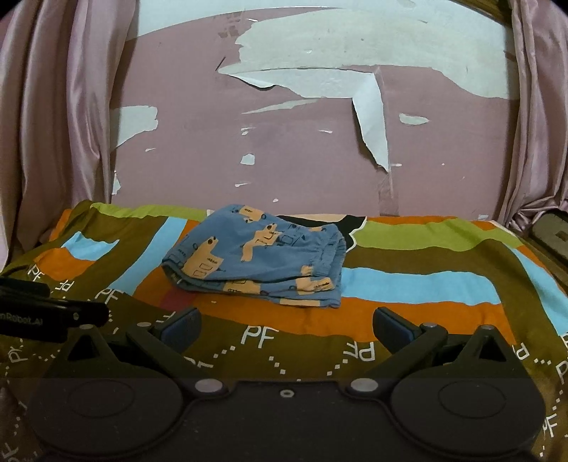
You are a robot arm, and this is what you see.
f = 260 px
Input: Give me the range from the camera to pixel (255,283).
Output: approximately 0.290 metres
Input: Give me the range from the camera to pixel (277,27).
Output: approximately 0.383 metres
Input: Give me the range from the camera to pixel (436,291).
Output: approximately 0.285 metres
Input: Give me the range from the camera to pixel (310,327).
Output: approximately 0.255 metres
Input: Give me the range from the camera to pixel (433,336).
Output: approximately 0.079 metres
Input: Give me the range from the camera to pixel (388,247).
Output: approximately 0.390 metres
